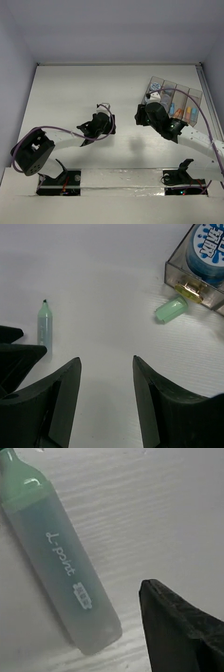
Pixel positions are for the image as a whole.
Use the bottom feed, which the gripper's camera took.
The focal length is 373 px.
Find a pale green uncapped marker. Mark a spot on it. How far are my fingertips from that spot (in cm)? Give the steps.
Where the fingertips would meet: pixel (64, 586), depth ≈ 14.9 cm
Pale green uncapped marker: pixel (58, 567), depth ≈ 16.8 cm
Forward = object depth − fingertip depth = 16.8 − 14.9 = 1.9 cm
Right of the fingertips ≈ -0.4 cm
Down from the fingertips ≈ -0.6 cm
Straight-line distance = √(forward² + right² + down²) = √(1.9² + (-0.4)² + (-0.6)²) = 2.0 cm
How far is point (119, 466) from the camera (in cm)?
18.1
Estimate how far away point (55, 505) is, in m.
0.167
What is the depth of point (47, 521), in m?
0.165
